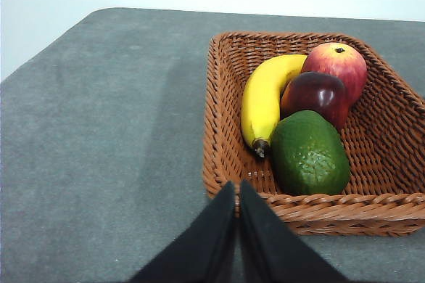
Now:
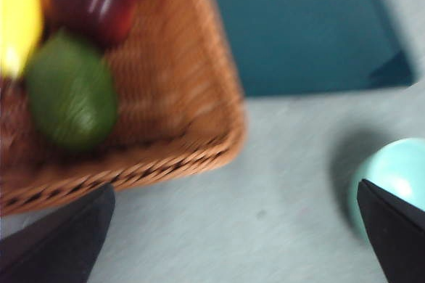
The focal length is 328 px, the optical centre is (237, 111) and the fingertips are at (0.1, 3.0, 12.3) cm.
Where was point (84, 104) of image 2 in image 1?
[326, 147]
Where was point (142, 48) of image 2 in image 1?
[352, 148]
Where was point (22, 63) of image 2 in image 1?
[268, 132]
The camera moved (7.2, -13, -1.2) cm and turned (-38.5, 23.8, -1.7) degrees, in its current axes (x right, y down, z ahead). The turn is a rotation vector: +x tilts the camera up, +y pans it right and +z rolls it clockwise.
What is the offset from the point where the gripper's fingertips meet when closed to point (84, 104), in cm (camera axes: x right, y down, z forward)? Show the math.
Match in image 1: (326, 147)
Lens distortion: small
Corrected for the turn = (326, 147) rotated by (38.5, -23.8, 1.7) degrees = (187, -96)
Parallax in y = -96 - 104 = -200 px
Pixels from centre = -96 - 111 = -207 px
Depth = (focal length * move down - pixels from centre * move ahead) / parallax = (328 * (-13) - (-207) * (-1.2)) / (-200) = (-4264 - 248.4) / (-200) = -4512.4 / (-200) = 22.6 cm
Right of the camera ≈ -10.4 cm
Down from the camera ≈ -0.4 cm
From the fingertips = (right, down, depth) - fingertips = (-10.4, -0.4, 22.6) - (0.1, 3.0, 12.3) = (-10.5, -3.4, 10.3) cm
Between the fingers? no
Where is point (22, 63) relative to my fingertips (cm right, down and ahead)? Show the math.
Match in image 1: (268, 132)
Lens distortion: small
Corrected for the turn = (268, 132) rotated by (38.5, -23.8, 1.7) degrees = (116, -129)
Parallax in y = -129 - 63 = -192 px
Pixels from centre = -129 - 111 = -240 px
Depth = (focal length * move down - pixels from centre * move ahead) / parallax = (328 * (-13) - (-240) * (-1.2)) / (-192) = (-4264 - 288) / (-192) = -4552 / (-192) = 23.7 cm
Right of the camera ≈ -15.4 cm
Down from the camera ≈ -3.4 cm
From the fingertips = (right, down, depth) - fingertips = (-15.4, -3.4, 23.7) - (0.1, 3.0, 12.3) = (-15.5, -6.4, 11.4) cm
Between the fingers? no
